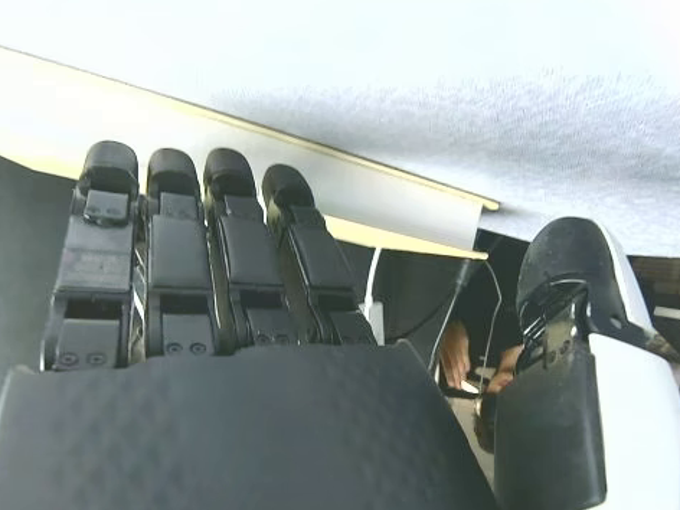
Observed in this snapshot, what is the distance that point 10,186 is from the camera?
0.408 meters

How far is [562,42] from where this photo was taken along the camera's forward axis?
84 millimetres

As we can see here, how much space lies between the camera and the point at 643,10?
2.75 inches

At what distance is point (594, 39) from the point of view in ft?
0.266

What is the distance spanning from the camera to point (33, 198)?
41.9 cm

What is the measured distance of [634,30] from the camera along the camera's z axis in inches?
2.97

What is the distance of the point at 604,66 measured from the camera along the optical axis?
0.089 m
